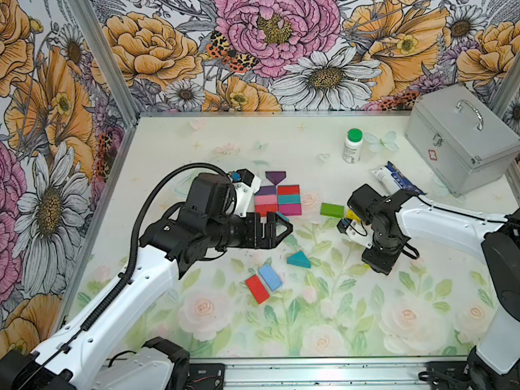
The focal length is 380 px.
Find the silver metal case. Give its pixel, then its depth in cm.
(445, 128), 99.2 cm
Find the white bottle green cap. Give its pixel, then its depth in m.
(351, 151), 1.077 m
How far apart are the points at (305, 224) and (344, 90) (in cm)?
46.1
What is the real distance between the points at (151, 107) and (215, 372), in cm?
83.8
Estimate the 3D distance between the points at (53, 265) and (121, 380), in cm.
47.2
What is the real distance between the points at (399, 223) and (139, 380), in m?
0.473
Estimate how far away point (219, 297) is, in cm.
87.4
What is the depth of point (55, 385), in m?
0.390
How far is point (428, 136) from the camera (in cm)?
104.1
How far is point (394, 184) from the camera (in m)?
1.029
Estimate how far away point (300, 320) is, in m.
0.836
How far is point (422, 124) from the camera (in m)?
1.060
